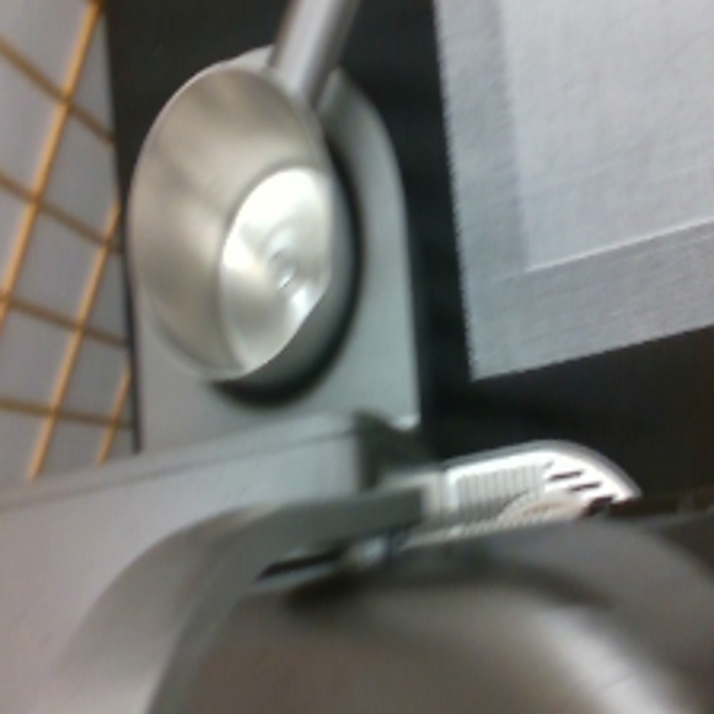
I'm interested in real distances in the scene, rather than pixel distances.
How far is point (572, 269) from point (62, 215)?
505mm

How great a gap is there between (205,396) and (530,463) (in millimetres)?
197

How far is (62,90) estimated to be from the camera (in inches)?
28.40

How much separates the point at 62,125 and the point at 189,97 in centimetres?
43.5

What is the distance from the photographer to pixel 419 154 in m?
0.518

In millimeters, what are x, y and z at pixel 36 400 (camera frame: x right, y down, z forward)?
(-336, 28, 801)

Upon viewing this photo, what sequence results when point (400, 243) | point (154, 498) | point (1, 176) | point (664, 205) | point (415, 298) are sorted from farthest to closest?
point (1, 176) > point (664, 205) > point (415, 298) > point (400, 243) > point (154, 498)

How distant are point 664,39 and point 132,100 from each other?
358mm

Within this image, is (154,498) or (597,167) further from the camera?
(597,167)

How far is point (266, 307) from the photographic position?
0.425 meters

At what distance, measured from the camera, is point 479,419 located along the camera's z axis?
49.5 centimetres

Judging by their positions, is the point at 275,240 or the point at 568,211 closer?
the point at 275,240

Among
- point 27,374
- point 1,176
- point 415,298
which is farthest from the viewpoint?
point 27,374

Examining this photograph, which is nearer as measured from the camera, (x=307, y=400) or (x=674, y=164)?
(x=307, y=400)

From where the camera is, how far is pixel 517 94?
0.512 m

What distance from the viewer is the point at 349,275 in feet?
1.247

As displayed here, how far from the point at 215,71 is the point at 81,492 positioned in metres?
0.147

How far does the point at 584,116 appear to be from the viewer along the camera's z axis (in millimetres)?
503

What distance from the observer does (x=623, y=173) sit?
0.495 meters

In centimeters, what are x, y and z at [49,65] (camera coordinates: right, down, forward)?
(-28.4, -17.3, 70.4)

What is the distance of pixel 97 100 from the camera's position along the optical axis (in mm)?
763

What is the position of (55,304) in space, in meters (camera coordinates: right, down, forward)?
(-0.313, -0.036, 0.790)

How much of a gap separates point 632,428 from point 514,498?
79 millimetres
